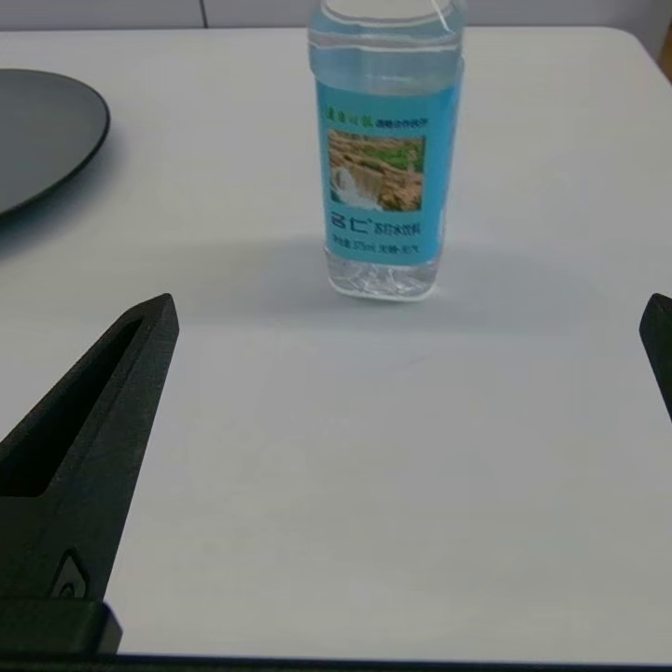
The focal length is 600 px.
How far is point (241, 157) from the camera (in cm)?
39.2
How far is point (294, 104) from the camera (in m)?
0.447
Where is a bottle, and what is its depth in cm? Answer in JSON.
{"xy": [385, 43], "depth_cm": 20.8}
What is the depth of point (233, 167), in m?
0.383
